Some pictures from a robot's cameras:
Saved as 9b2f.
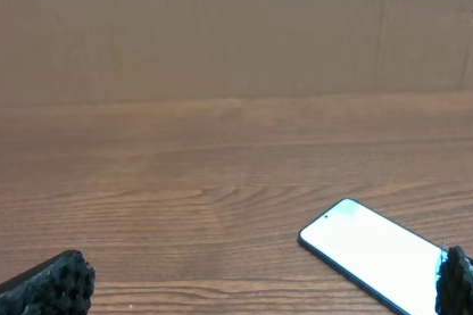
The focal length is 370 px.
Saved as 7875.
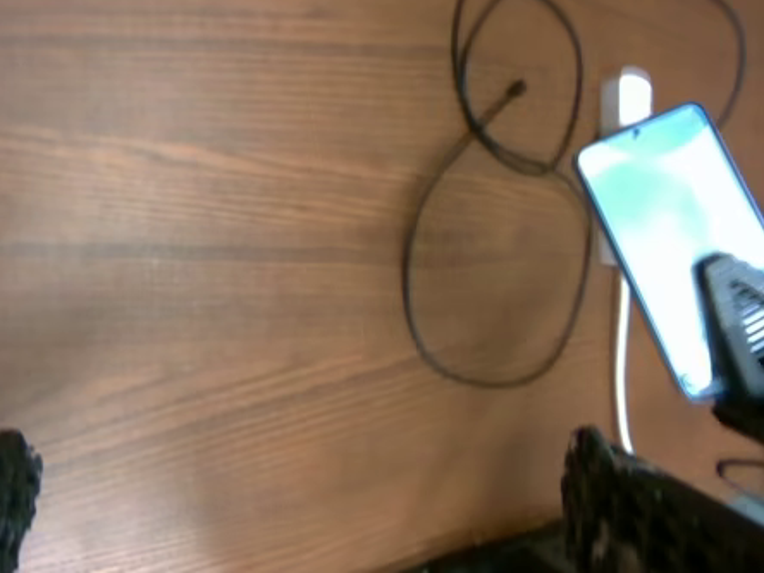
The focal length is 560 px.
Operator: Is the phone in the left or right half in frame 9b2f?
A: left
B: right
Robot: B
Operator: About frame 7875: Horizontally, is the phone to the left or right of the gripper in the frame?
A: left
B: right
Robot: B
